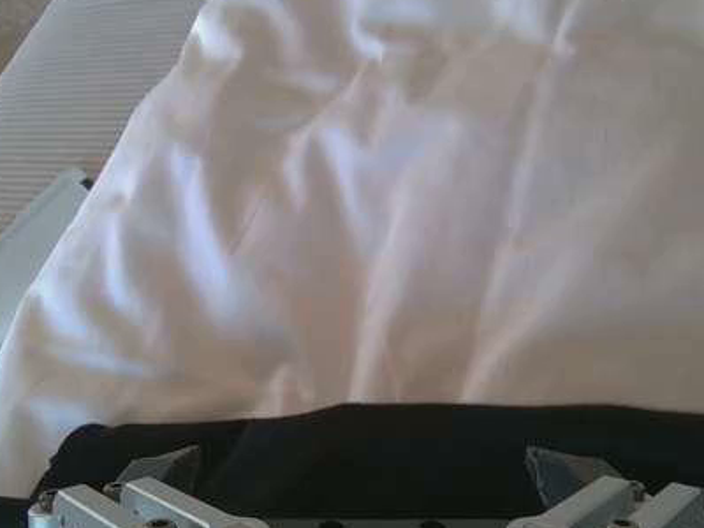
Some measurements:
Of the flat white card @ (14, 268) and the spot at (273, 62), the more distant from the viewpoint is the flat white card @ (14, 268).
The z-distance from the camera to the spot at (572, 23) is 0.385 m.
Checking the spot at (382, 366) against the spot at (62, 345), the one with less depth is the spot at (382, 366).
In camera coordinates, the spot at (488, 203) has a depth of 0.331 m.
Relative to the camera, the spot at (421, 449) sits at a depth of 0.259 m.
